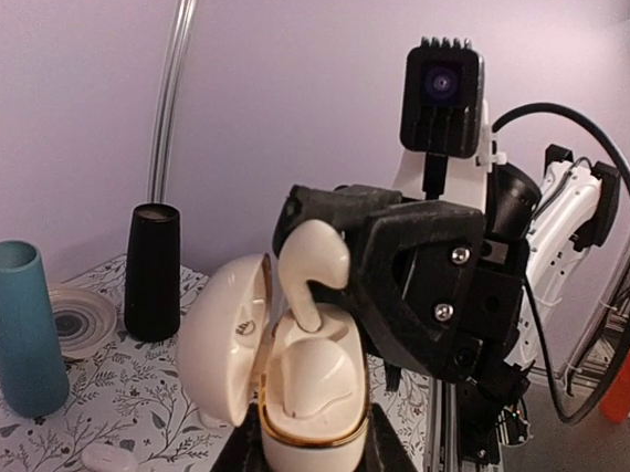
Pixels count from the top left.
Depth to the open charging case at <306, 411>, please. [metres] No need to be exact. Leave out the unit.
0.06

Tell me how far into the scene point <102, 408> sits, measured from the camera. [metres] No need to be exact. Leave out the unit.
0.41

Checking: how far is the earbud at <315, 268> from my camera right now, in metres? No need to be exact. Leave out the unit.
0.09

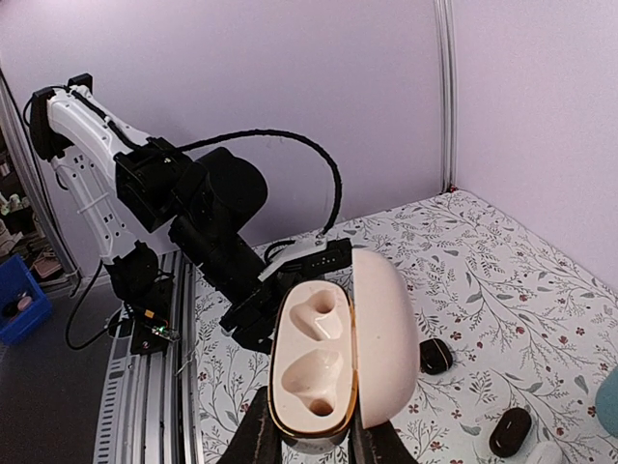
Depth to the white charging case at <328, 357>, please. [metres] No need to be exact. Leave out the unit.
0.08

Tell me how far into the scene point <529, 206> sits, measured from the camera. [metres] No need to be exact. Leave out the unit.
0.60

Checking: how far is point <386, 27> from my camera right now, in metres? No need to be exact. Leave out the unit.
0.64

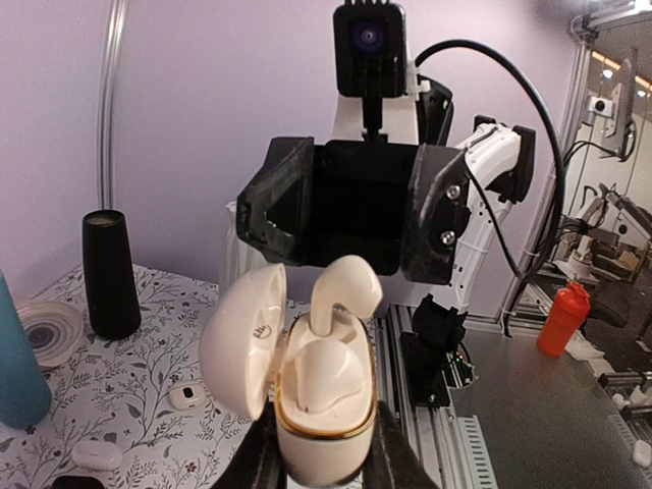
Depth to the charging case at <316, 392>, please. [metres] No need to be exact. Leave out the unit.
0.06

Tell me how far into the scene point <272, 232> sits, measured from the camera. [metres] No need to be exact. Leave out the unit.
0.13

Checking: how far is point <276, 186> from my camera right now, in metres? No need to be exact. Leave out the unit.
0.13

